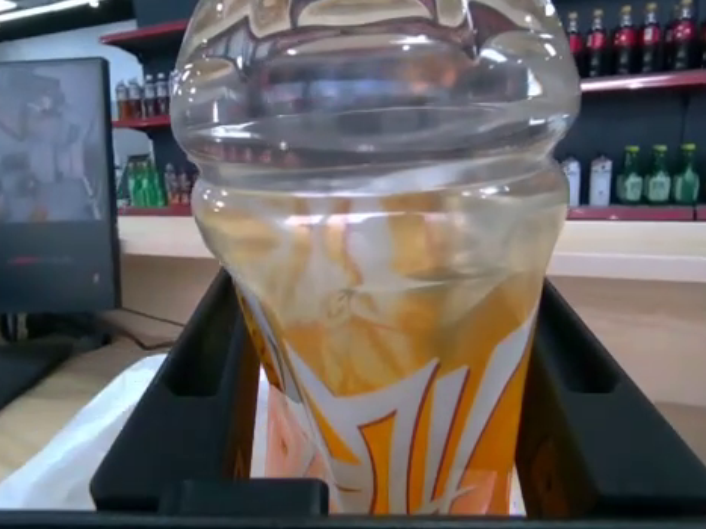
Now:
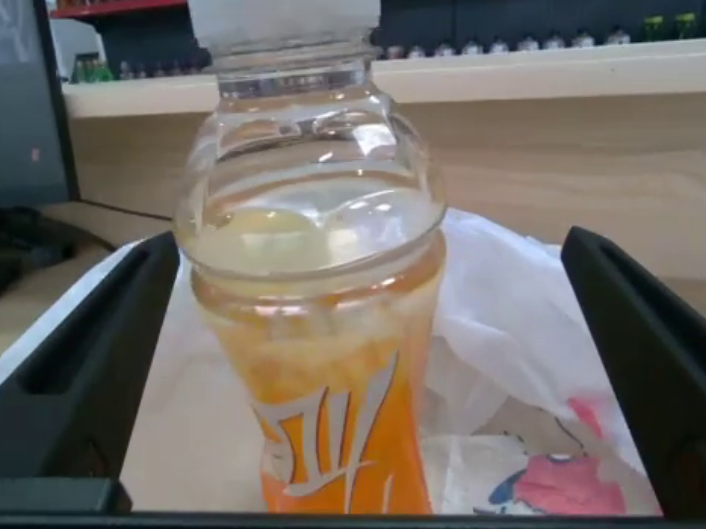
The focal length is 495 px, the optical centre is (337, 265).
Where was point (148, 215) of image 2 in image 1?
[167, 320]
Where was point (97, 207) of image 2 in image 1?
[132, 313]
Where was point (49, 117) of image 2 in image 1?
[108, 253]
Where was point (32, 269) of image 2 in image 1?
[80, 352]
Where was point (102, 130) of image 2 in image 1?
[142, 255]
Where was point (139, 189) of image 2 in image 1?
[164, 297]
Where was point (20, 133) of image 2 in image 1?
[88, 263]
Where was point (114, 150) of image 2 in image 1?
[149, 269]
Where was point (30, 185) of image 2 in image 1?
[90, 297]
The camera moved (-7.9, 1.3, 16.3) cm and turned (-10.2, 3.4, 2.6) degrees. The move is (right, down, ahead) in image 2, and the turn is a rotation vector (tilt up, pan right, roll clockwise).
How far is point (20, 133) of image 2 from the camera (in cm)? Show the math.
Same point in image 1: (88, 263)
Lens distortion: small
Corrected for the turn = (88, 263) rotated by (10.2, -3.4, -2.6) degrees = (44, 185)
Parallax in y = 185 - 133 = 52 px
Pixels from centre = 185 - 265 = -80 px
Depth = (focal length × move down - pixels from centre × move ahead) / parallax = (495 × 1.3 - (-80) × 16.3) / 52 = (643.5 - (-1304)) / 52 = 1947.5 / 52 = 37.5 cm
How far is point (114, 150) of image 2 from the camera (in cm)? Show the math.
Same point in image 1: (149, 269)
Lens distortion: small
Corrected for the turn = (149, 269) rotated by (10.2, -3.4, -2.6) degrees = (110, 189)
Parallax in y = 189 - 150 = 39 px
Pixels from centre = 189 - 265 = -76 px
Depth = (focal length × move down - pixels from centre × move ahead) / parallax = (495 × 1.3 - (-76) × 16.3) / 39 = (643.5 - (-1238.8)) / 39 = 1882.3 / 39 = 48.3 cm
